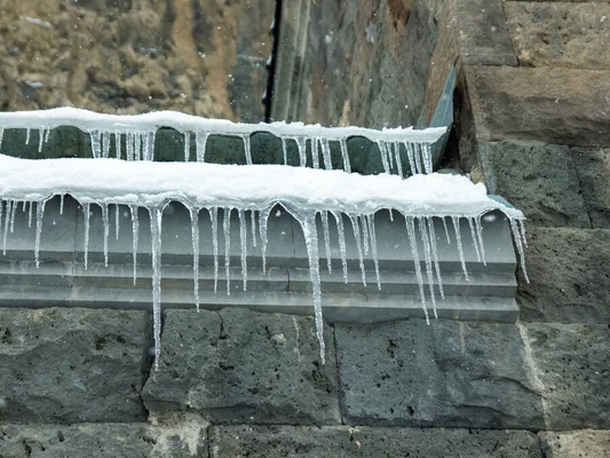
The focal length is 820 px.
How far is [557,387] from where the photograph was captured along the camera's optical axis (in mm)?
2472

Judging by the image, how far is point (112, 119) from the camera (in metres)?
2.89

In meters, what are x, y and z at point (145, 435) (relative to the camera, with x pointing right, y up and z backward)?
(-0.44, -0.57, -2.27)

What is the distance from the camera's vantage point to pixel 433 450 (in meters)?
2.33

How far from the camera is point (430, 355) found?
2.49 meters

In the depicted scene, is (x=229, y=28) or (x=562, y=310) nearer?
(x=562, y=310)

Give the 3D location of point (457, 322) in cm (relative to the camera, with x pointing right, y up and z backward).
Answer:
(48, -29, -257)

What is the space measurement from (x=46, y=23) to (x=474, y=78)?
158 inches

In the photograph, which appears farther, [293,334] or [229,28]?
[229,28]

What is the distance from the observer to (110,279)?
2.48m

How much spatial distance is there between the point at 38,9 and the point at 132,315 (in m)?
4.29

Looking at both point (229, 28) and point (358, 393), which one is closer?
point (358, 393)

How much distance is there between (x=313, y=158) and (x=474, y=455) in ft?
4.05

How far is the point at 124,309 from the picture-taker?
2474 millimetres

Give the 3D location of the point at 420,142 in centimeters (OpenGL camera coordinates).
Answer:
(44, 33, -314)

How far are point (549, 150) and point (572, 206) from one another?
249mm

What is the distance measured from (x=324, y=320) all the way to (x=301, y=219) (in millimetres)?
324

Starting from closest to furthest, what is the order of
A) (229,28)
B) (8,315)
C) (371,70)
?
(8,315)
(371,70)
(229,28)

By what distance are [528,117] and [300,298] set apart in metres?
1.17

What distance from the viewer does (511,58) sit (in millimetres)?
3223

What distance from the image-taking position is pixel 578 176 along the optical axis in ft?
9.62

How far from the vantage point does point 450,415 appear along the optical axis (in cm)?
240

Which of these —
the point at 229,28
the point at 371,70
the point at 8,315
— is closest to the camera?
the point at 8,315
